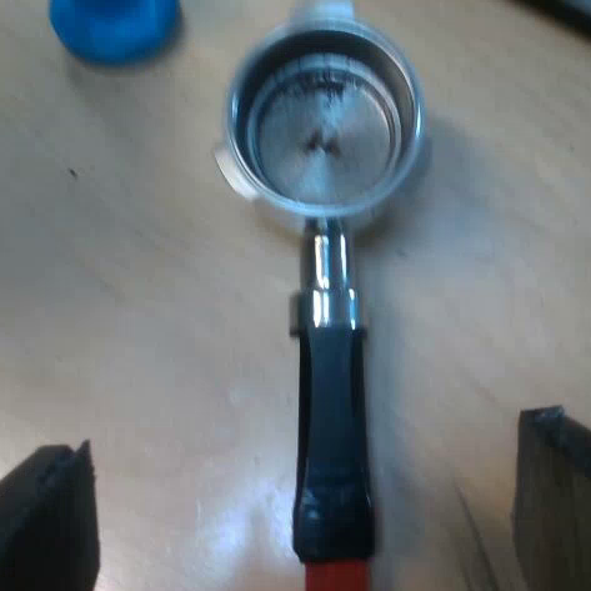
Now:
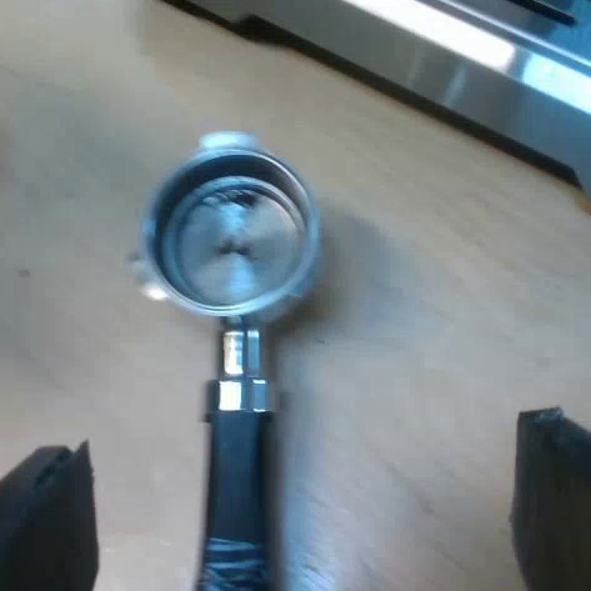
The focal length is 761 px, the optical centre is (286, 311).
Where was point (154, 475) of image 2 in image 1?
[226, 398]
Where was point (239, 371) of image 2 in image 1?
[325, 282]
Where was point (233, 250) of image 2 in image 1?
[318, 146]
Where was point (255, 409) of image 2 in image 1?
[349, 323]
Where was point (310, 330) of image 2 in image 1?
[389, 242]
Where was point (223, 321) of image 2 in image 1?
[310, 225]
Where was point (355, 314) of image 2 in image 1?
[438, 224]
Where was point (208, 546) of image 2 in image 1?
[304, 469]
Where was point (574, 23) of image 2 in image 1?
out of view
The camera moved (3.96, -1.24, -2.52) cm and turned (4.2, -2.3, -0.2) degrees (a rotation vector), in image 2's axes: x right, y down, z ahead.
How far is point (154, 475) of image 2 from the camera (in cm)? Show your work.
Same point in image 1: (226, 398)
Lens distortion: small
With the camera's turn undone = (226, 398) rotated by (-4.2, 2.3, 0.2) degrees = (256, 455)
Shift in x = 256 − 154 = 102 px
Pixels from centre = 256 − 286 = -30 px
Depth = (focal length × move right − pixels from centre × move ahead) / shift = (761 × 3.96 − (-30) × (-2.52)) / 102 = (3013.56 − 75.6) / 102 = 2937.96 / 102 = 28.8 cm
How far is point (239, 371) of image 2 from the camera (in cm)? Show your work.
Same point in image 1: (325, 282)
Lens distortion: small
With the camera's turn undone = (325, 282) rotated by (-4.2, 2.3, 0.2) degrees = (356, 338)
Shift in x = 356 − 239 = 117 px
Pixels from centre = 356 − 286 = 70 px
Depth = (focal length × move right − pixels from centre × move ahead) / shift = (761 × 3.96 − 70 × (-2.52)) / 117 = (3013.56 − (-176.4)) / 117 = 3189.96 / 117 = 27.3 cm
